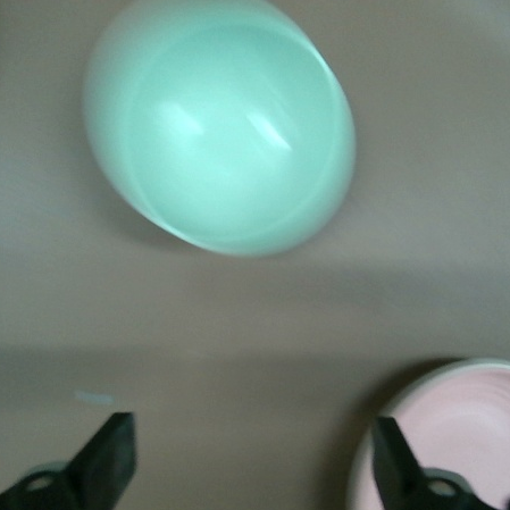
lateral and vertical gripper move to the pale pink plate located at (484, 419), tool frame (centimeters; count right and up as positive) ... (+16.7, -6.4)
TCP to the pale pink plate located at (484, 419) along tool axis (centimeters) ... 17.0
